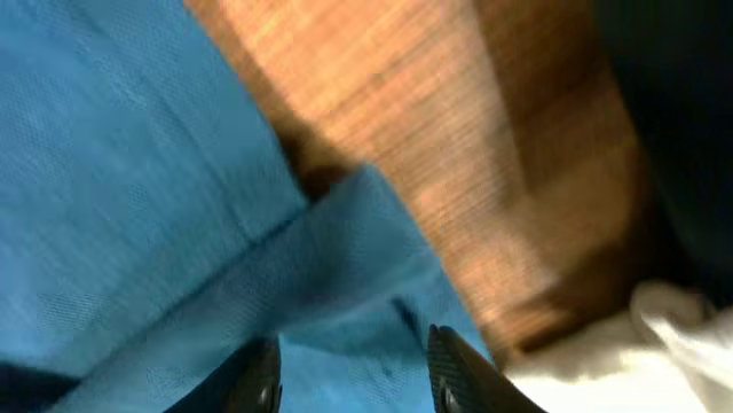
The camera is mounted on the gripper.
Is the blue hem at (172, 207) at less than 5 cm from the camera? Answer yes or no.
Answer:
no
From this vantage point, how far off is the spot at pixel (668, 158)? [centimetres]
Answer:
7.8 cm
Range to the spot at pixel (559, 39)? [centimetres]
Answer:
8.4 cm
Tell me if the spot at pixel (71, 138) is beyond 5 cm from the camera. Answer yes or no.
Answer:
yes
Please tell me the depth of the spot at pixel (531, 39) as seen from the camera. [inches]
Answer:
3.3 in
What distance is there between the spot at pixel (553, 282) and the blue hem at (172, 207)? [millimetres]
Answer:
107 mm
